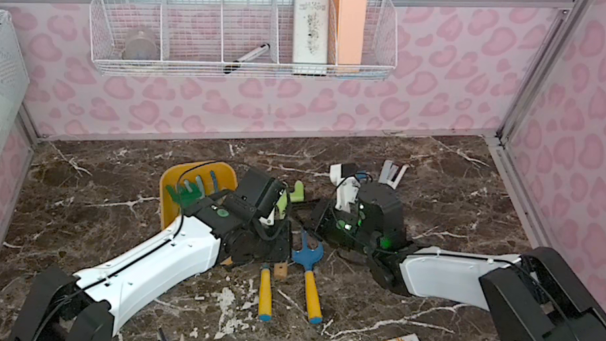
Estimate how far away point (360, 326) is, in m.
0.92
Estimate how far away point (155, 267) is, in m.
0.54
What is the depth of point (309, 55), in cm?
94.0
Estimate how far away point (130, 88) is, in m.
1.17
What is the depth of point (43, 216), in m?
1.09
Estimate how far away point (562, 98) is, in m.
1.08
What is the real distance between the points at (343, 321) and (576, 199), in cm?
56.6
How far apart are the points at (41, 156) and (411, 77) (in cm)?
90.3
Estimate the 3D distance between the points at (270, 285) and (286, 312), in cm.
6.0
